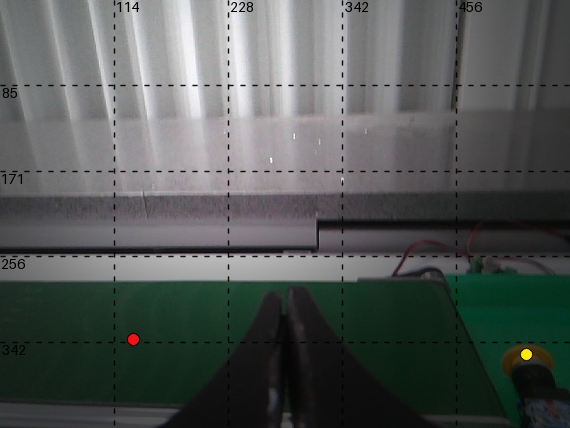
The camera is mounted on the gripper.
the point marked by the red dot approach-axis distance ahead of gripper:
17.8 cm
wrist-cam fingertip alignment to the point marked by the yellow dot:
19.1 cm to the right / 16.6 cm down
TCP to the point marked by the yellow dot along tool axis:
19.3 cm
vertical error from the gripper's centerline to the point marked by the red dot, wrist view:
14.2 cm down
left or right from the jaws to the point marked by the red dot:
left
